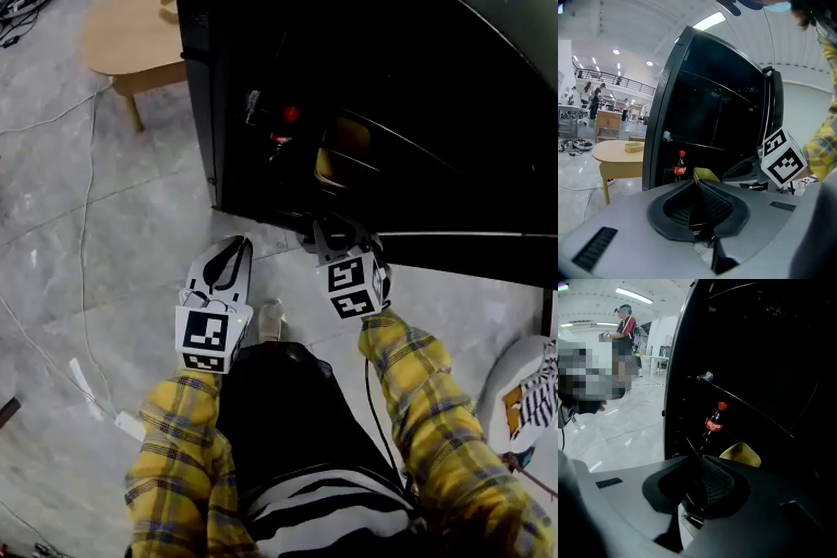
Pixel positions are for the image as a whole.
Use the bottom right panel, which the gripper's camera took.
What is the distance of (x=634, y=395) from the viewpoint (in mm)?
1396

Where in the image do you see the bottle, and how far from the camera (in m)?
(714, 421), 0.256 m

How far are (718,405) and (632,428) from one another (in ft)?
3.21

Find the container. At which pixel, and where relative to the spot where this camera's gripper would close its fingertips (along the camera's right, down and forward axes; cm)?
[741, 455], offset (17.6, 9.1, 17.5)

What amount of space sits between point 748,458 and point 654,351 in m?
4.76

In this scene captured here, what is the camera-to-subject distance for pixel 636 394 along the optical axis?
1433mm

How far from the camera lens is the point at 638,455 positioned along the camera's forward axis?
0.58m

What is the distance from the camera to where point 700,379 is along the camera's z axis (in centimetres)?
21.5

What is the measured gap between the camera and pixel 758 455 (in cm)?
25.6

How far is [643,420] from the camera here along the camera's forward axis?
3.108 feet

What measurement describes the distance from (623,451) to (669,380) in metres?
0.80

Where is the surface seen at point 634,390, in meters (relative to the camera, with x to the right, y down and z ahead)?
(-1.443, -0.638, 1.568)

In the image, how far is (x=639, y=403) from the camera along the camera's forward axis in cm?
123.3

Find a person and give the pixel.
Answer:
(624,323)

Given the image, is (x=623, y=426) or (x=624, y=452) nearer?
(x=624, y=452)

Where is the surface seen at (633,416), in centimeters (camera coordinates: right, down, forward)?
(-84.9, -1.5, 93.7)

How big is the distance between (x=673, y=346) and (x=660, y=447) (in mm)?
777

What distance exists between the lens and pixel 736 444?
0.28 metres
